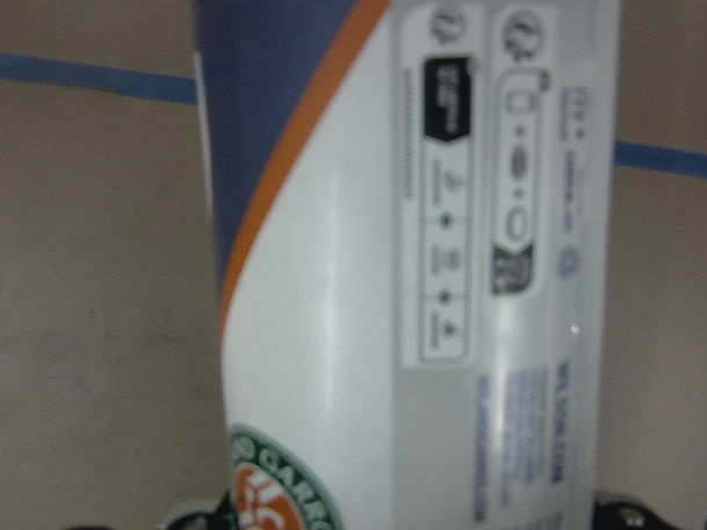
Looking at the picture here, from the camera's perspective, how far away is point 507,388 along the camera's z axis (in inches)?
3.78

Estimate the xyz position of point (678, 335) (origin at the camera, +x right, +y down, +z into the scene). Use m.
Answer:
(0.146, 0.032, 0.240)

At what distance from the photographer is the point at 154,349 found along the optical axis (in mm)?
228

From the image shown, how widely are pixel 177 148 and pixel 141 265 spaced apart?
50 mm

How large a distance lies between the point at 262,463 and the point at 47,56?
18.9cm

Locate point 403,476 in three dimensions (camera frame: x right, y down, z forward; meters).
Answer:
(0.009, 0.038, 0.096)

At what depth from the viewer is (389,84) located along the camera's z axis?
8.6cm

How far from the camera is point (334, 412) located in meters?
0.095

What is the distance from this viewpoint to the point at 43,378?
0.745ft

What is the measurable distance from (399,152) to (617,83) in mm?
178

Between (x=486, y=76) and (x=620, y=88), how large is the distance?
0.550 feet

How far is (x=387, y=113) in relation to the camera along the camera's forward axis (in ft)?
0.284

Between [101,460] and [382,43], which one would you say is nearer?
[382,43]

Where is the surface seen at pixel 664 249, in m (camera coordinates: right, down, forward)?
(0.136, -0.007, 0.233)

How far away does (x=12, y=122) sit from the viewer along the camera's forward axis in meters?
0.210

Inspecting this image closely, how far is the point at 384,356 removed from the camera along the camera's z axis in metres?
0.093

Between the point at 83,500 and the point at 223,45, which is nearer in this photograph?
the point at 223,45

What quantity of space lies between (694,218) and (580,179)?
6.69 inches

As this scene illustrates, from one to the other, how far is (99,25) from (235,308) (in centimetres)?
16.6

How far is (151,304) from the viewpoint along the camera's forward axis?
22.5cm

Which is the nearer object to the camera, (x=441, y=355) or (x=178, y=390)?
(x=441, y=355)
